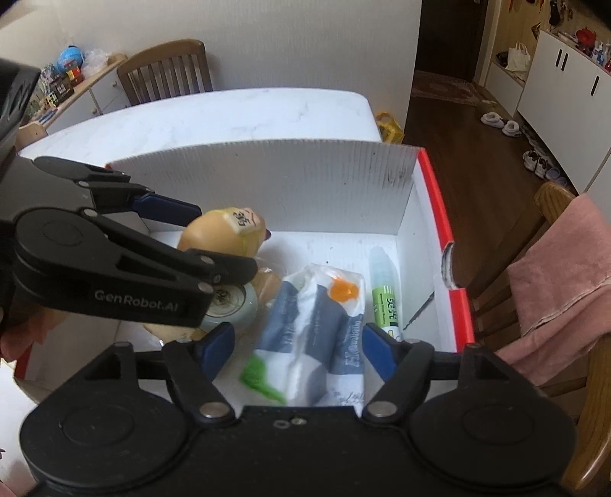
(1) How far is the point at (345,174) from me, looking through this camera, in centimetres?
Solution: 22.2 cm.
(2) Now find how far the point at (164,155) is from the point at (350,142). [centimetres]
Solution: 15.5 cm.
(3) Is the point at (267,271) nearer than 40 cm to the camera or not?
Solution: Yes.
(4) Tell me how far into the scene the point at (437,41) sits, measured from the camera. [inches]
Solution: 72.3 in.
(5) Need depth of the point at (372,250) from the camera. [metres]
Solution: 0.271 m.
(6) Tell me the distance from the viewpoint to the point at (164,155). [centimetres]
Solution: 21.3 cm.
